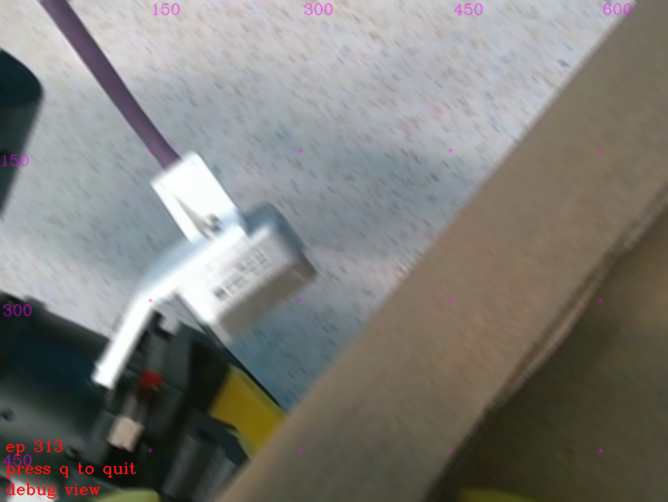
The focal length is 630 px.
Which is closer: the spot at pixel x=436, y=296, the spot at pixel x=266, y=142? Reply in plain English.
The spot at pixel x=436, y=296 is in front.
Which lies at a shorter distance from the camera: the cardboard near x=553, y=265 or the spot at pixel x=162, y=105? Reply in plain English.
Pretty sure it's the cardboard near x=553, y=265.
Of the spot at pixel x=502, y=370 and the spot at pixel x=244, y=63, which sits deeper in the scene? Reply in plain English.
The spot at pixel x=244, y=63 lies farther out.
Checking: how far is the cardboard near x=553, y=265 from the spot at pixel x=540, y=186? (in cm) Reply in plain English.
Close to 1.3 cm.
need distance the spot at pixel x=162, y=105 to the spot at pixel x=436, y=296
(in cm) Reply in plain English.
About 36.9 cm, straight-line.
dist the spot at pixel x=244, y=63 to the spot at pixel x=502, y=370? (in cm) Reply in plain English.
Around 36.6 cm, point to point.
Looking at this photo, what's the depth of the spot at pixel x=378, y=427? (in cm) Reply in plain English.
Close to 7.8 cm.
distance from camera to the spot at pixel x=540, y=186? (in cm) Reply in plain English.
Looks like 8.6 cm.
